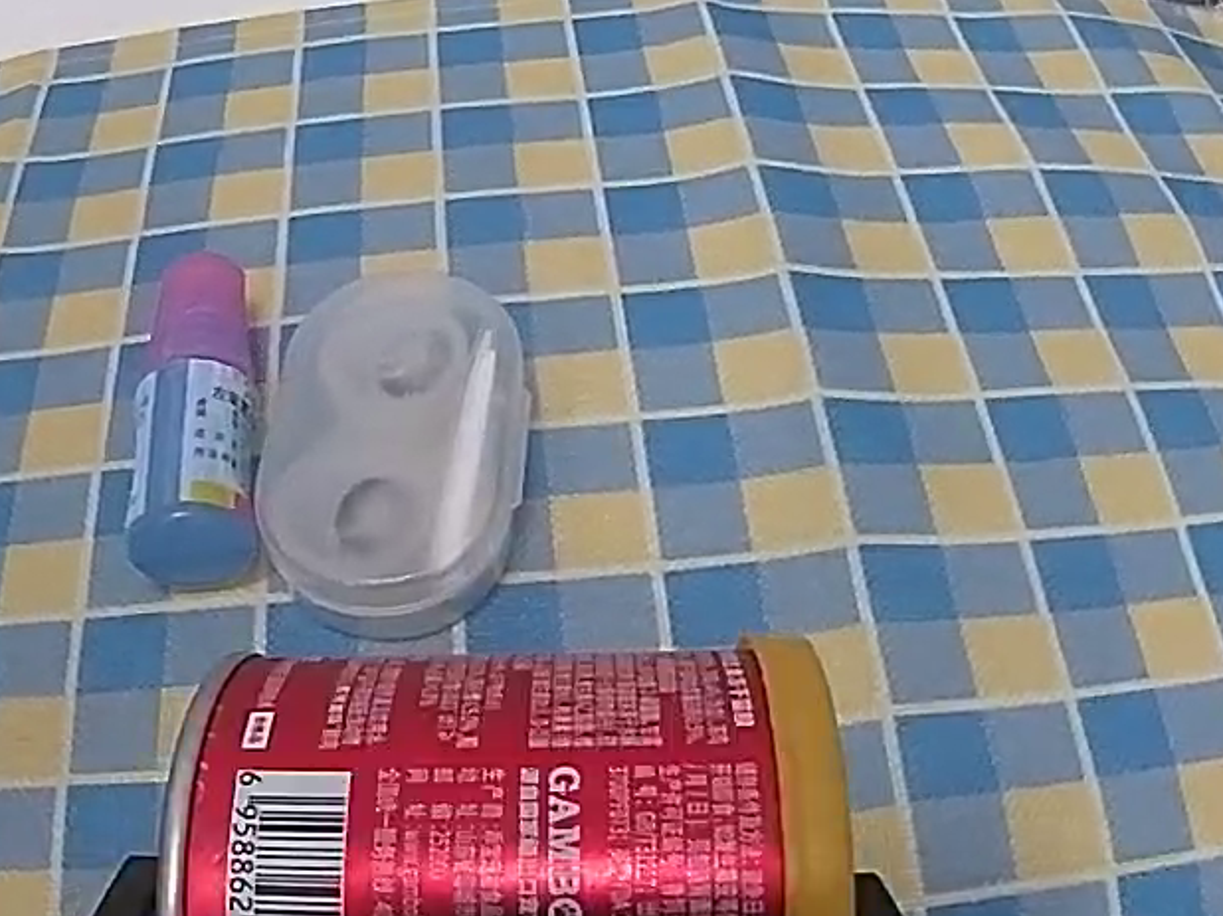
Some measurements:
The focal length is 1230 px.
**How far is the red can near (507,893) from the small purple-capped bottle near (194,448)? (in centimeters) Leave out the unit.**
9.7

**Would you mind estimating how wide the small purple-capped bottle near (194,448) is? (in centimeters) Leave out the unit.**
1.9

**Which one is less deep in the scene, the small purple-capped bottle near (194,448) or the red can near (507,893)?**
red can

